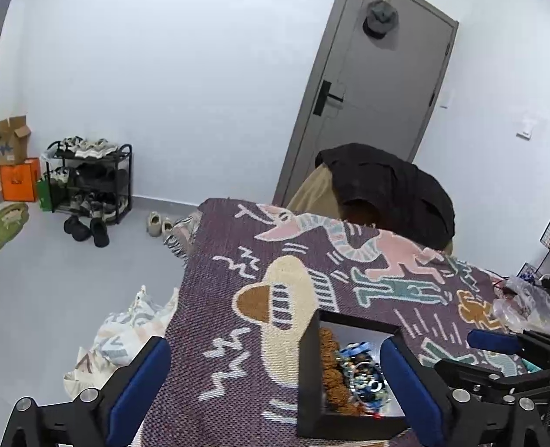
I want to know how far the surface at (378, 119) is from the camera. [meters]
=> Close to 1.59 metres.
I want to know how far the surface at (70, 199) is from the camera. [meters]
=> Close to 1.47 metres.
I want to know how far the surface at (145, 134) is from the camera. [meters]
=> Close to 1.53 metres.
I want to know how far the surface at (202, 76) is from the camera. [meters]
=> Close to 1.40 metres.
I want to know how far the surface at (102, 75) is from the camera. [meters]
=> Close to 1.28 metres.
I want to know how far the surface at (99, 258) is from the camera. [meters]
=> Close to 1.26 metres.
